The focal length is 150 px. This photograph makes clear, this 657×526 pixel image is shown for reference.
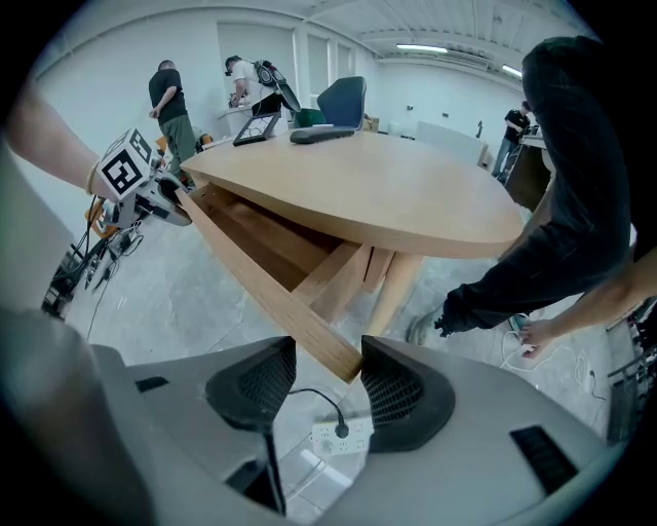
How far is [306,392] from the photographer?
0.34m

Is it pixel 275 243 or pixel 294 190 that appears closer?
pixel 294 190

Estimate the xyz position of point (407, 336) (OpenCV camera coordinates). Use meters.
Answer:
(0.252, 0.242, 0.434)

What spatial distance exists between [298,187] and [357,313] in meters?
0.46

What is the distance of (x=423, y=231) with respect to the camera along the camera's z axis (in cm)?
7.5

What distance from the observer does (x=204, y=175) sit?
0.19m

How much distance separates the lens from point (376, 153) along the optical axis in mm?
191

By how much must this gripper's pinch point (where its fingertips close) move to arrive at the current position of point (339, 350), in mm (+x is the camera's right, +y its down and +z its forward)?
(14, 4, -18)

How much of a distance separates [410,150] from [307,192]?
26.1cm

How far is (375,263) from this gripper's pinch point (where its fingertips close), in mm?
91

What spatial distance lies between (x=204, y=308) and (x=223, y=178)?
58.0 centimetres

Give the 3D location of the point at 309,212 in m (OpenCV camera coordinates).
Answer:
(-0.012, -0.030, 0.092)

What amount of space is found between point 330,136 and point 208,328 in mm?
692

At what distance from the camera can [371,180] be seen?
120mm

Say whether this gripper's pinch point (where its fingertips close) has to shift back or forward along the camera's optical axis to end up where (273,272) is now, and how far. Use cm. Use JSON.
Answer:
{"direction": "forward", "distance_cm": 6.5}

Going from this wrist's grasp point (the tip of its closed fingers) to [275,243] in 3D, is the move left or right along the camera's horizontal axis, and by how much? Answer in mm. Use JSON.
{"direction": "left", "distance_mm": 64}

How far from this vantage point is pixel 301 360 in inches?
15.88

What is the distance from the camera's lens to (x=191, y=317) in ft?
1.54

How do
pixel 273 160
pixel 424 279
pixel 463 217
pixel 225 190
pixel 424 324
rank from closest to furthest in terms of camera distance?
pixel 463 217
pixel 273 160
pixel 225 190
pixel 424 324
pixel 424 279

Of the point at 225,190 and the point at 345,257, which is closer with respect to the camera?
the point at 345,257

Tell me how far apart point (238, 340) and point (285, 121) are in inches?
30.19

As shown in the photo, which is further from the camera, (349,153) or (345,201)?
(349,153)

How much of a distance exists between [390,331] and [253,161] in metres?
0.55

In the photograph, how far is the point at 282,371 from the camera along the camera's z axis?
0.283 ft

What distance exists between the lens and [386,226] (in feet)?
0.26

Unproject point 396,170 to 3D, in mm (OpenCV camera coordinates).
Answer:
(72, -96, 142)

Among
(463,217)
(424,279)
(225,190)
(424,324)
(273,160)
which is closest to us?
(463,217)
